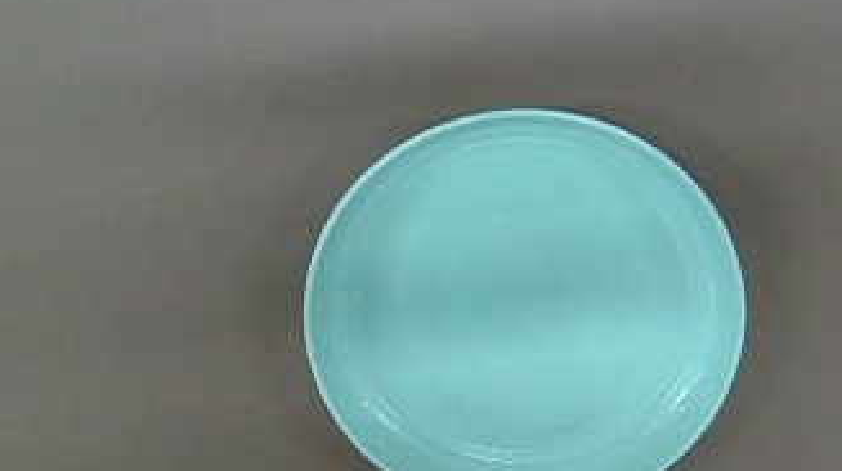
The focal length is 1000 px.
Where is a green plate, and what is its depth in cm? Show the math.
Pixel: (523, 304)
Endpoints: (375, 462), (673, 164)
Span in the image = sqrt((673 - 375)**2 + (462 - 164)**2) = 421 px
Physical span ~ 19.6 cm
Depth = focal length * physical span / span in the image = 1000 * 19.6 / 421 = 46.6 cm
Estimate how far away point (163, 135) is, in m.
0.446
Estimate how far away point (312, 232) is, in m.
0.460
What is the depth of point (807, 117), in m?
0.447
